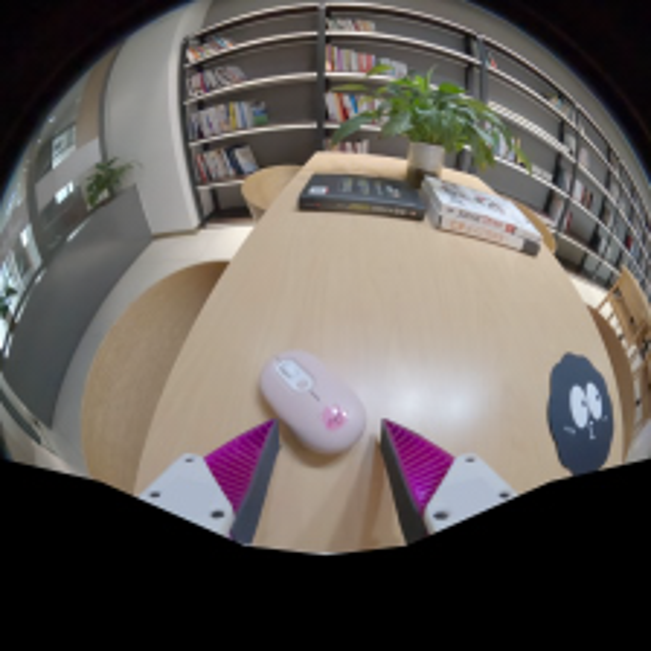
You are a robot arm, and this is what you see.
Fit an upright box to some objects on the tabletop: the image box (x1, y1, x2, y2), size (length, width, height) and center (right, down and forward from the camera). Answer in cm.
- pink computer mouse: [262, 352, 366, 453], [9.8, 5.4, 3.8], [-1.3, 6.3, 20.1] cm

